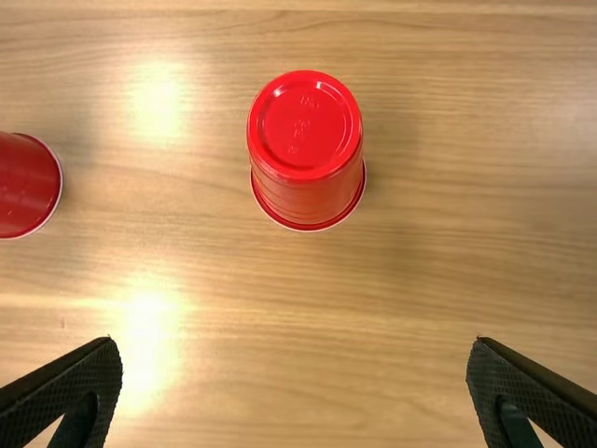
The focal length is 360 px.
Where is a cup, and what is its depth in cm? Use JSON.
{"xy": [305, 121], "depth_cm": 19.3}
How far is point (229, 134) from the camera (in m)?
0.313
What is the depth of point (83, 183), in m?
0.317
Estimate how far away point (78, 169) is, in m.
0.319
